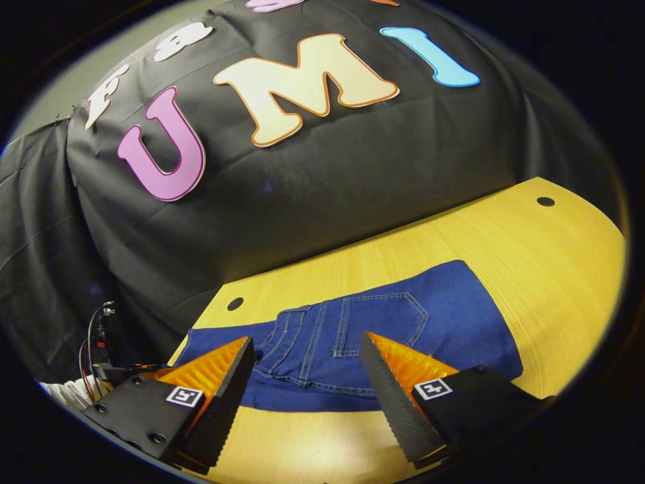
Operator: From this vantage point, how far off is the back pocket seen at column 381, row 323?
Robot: The camera sees the back pocket seen at column 381, row 323 at a depth of 0.26 m.
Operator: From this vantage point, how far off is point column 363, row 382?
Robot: The camera sees point column 363, row 382 at a depth of 0.19 m.
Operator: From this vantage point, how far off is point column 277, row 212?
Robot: The camera sees point column 277, row 212 at a depth of 0.51 m.
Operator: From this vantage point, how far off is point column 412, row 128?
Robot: The camera sees point column 412, row 128 at a depth of 0.39 m.
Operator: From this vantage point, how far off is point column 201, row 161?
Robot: The camera sees point column 201, row 161 at a depth of 0.42 m.
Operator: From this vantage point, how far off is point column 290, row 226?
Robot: The camera sees point column 290, row 226 at a depth of 0.53 m.
